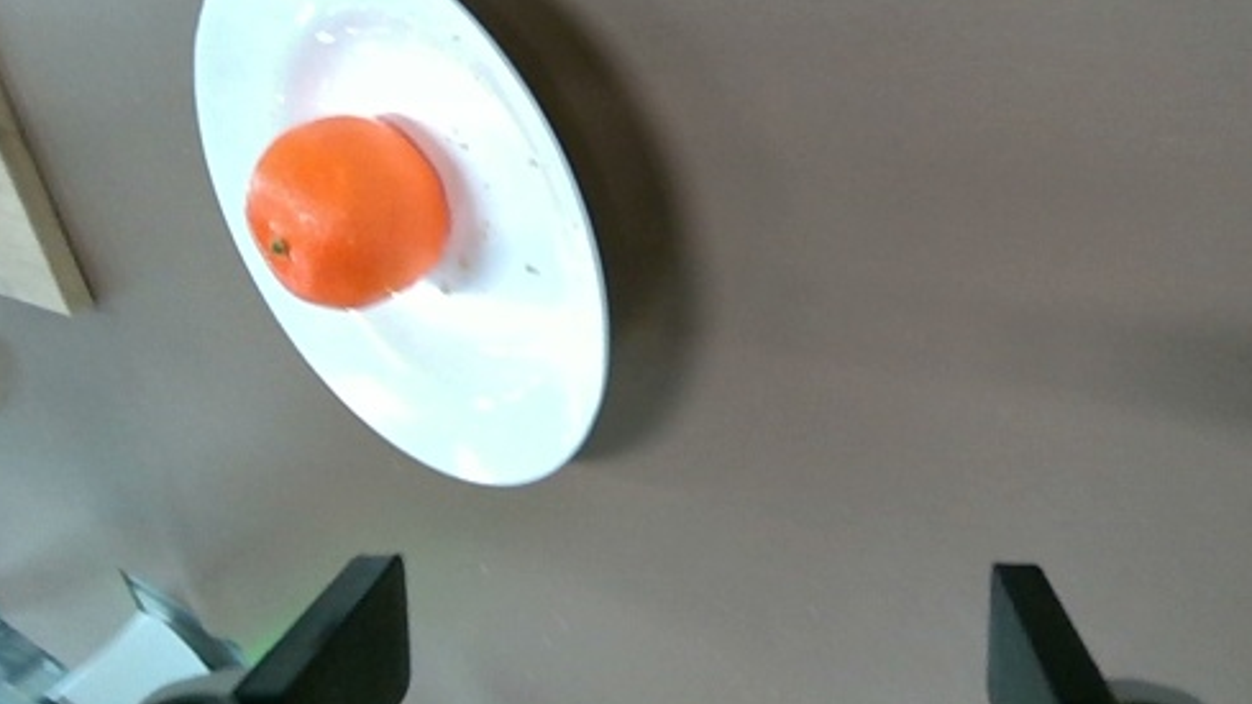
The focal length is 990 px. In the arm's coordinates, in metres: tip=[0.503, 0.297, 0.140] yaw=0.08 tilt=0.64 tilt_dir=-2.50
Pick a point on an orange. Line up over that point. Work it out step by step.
Orange: at (346, 200)
Spot straight below the gripper: (991, 266)
Offset right in the picture ~ -0.215 m
Offset up in the picture ~ -0.012 m (measured in the arm's xy plane; from this camera angle, the point appears above the landing spot)
Picture right, in the arm's axes = (cos(yaw), sin(yaw)) = (cos(0.08), sin(0.08)) = (0.997, 0.080)
Picture up, in the arm's axes = (-sin(yaw), cos(yaw)) = (-0.080, 0.997)
Move = offset right * picture right + offset up * picture up = -0.215 * (0.997, 0.080) + (-0.012) * (-0.080, 0.997) = (-0.213, -0.029) m
Target = tip + move = (0.503, 0.297) + (-0.213, -0.029) = (0.290, 0.268) m
Distance to move = sqrt((-0.213)**2 + (-0.029)**2) = 0.215 m
Lined up before moving (within 0.02 m)? 0.215 >= 0.02, so no
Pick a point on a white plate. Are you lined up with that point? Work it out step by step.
White plate: at (477, 367)
Spot straight below the gripper: (991, 266)
Offset right in the picture ~ -0.204 m
Offset up in the picture ~ -0.096 m
Picture right, in the arm's axes = (cos(yaw), sin(yaw)) = (cos(0.08), sin(0.08)) = (0.997, 0.080)
Picture up, in the arm's axes = (-sin(yaw), cos(yaw)) = (-0.080, 0.997)
Move = offset right * picture right + offset up * picture up = -0.204 * (0.997, 0.080) + (-0.096) * (-0.080, 0.997) = (-0.196, -0.112) m
Target = tip + move = (0.503, 0.297) + (-0.196, -0.112) = (0.307, 0.185) m
Distance to move = sqrt((-0.196)**2 + (-0.112)**2) = 0.226 m
Lined up (within 0.02 m)? 0.226 >= 0.02, so no
